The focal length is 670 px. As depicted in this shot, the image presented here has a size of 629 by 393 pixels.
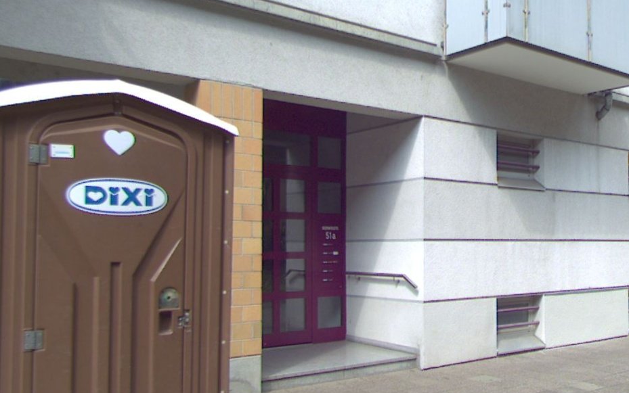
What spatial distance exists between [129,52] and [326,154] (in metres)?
3.86

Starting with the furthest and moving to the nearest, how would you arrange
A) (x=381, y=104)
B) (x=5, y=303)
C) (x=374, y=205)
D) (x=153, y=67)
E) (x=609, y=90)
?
(x=609, y=90) → (x=374, y=205) → (x=381, y=104) → (x=153, y=67) → (x=5, y=303)

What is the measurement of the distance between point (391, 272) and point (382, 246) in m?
0.34

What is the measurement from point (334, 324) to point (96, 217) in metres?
6.15

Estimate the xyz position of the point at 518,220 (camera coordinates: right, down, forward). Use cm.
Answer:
(262, 29, 839)

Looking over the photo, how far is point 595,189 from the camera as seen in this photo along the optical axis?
9299mm

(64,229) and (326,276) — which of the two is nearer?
(64,229)

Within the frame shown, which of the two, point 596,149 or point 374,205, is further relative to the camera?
point 596,149

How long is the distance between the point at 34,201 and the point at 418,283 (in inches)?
199

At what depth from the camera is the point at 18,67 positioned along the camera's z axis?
6807 millimetres

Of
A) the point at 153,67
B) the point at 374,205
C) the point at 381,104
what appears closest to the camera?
the point at 153,67

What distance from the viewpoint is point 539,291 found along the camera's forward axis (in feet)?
28.0

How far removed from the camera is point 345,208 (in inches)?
350

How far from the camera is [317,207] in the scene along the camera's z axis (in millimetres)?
8742

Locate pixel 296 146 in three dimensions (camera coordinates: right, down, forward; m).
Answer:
(-0.22, -0.71, 10.18)

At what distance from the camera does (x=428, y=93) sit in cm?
769

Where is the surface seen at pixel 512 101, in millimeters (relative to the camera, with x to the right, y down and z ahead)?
(2536, -1189, 8416)

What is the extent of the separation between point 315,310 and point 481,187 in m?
3.02

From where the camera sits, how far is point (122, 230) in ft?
11.1

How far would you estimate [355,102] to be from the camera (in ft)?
23.5

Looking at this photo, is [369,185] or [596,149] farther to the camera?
[596,149]

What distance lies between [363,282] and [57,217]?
5646mm

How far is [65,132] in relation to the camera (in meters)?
3.27
